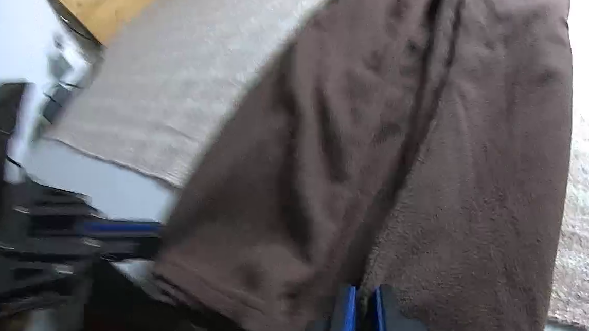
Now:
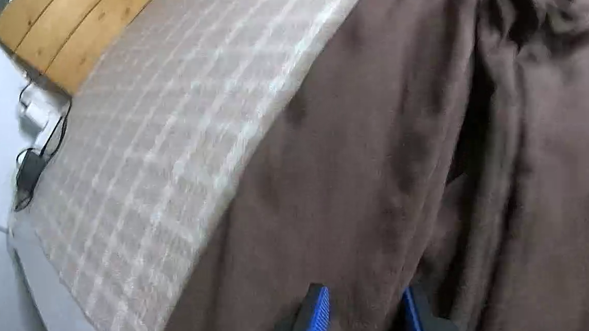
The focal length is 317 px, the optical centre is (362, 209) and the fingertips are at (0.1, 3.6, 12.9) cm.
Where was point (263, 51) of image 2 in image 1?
[267, 16]
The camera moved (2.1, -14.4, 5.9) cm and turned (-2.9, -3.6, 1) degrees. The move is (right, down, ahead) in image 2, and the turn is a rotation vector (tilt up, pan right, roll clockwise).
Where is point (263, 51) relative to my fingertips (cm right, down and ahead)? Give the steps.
In image 1: (267, 16)
Lens distortion: too large to triangulate
Depth by eye ≈ 26.1 cm
Right of the camera ≈ -9.3 cm
Down from the camera ≈ -14.9 cm
From the fingertips = (right, down, depth) - fingertips = (-9.3, -14.9, 26.1) - (0.1, 3.6, 12.9) = (-9.4, -18.5, 13.2) cm
Between the fingers? no
